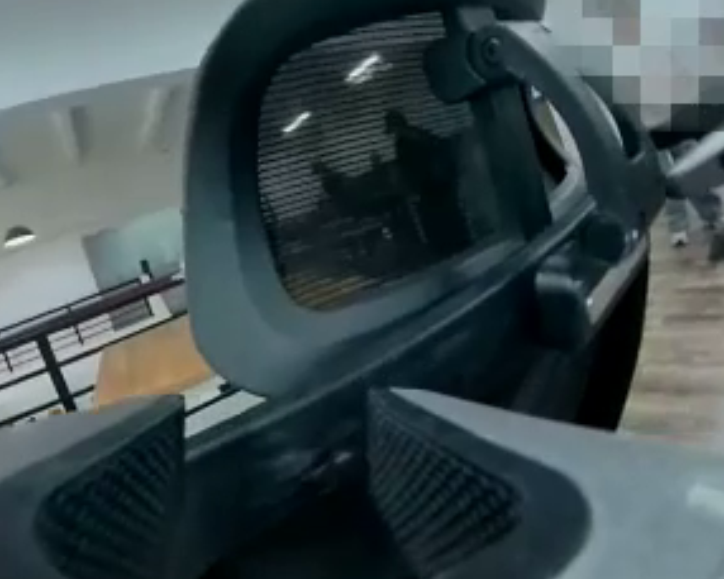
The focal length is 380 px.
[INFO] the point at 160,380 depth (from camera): 1.08 m
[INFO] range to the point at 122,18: 1.62 m
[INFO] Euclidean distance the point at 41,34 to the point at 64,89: 0.41 m
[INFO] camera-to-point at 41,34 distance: 1.35 m
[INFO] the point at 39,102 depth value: 1.44 m
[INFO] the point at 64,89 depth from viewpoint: 1.49 m
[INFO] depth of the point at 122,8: 1.61 m
